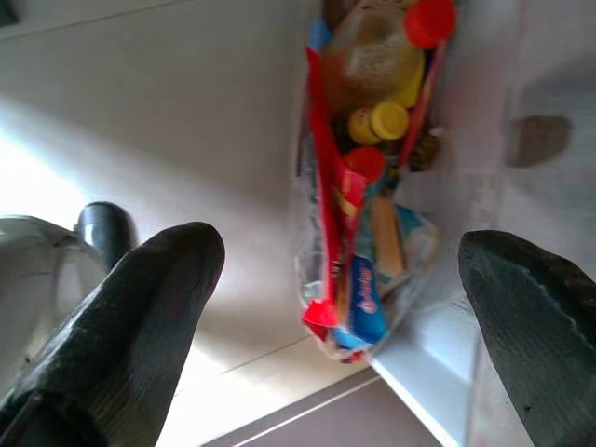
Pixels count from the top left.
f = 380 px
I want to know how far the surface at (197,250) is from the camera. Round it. 3 inches
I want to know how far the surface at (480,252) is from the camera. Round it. 4 inches
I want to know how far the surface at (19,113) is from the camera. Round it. 21 inches
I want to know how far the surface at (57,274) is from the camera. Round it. 10 inches
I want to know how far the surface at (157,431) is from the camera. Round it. 3 inches
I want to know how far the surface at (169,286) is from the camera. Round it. 3 inches
